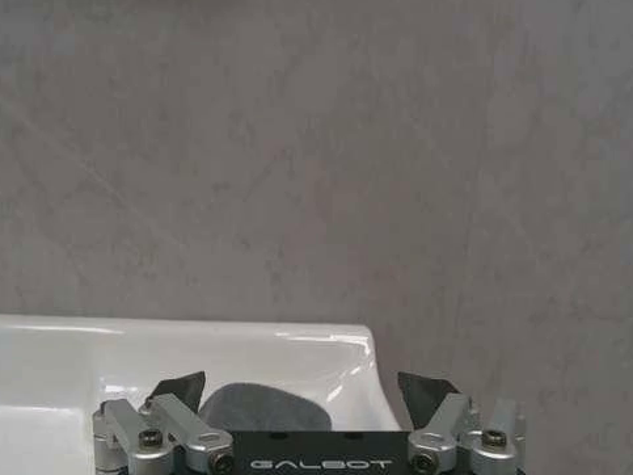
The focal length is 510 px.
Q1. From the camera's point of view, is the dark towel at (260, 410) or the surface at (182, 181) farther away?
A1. the surface at (182, 181)

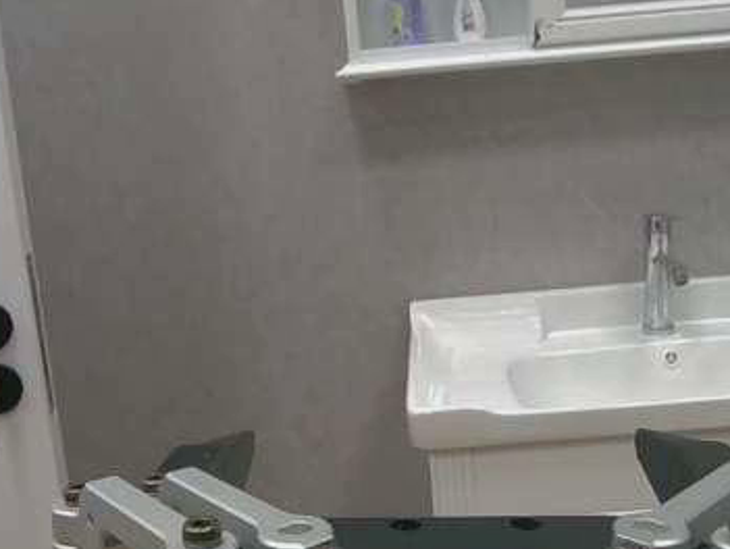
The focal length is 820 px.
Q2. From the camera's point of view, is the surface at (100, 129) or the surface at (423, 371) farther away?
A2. the surface at (100, 129)

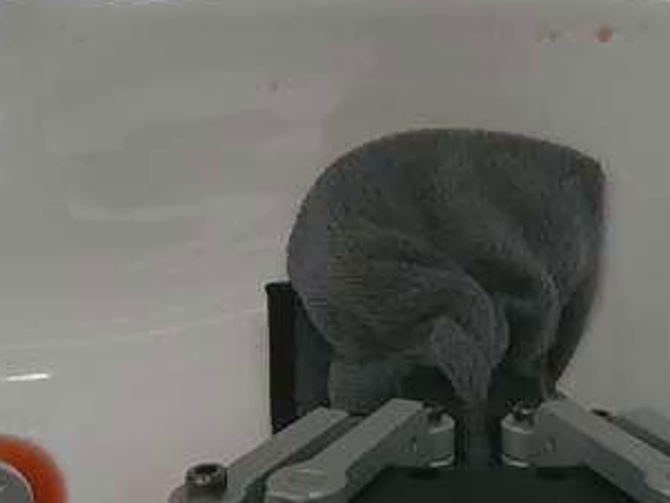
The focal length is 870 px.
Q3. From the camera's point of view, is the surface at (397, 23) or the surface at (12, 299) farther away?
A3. the surface at (12, 299)

